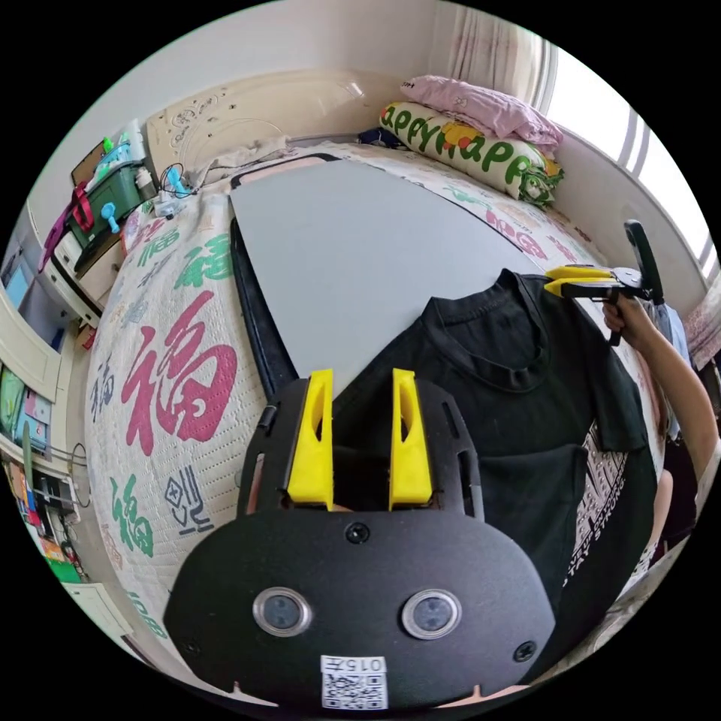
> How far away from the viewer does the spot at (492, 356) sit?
Around 262 millimeters
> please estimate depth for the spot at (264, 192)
Around 540 millimeters
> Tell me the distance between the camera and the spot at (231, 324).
Around 310 millimeters
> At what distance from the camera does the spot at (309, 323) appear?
Around 284 millimeters
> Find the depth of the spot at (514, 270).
Around 371 millimeters
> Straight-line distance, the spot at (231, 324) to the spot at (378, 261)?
Around 275 millimeters
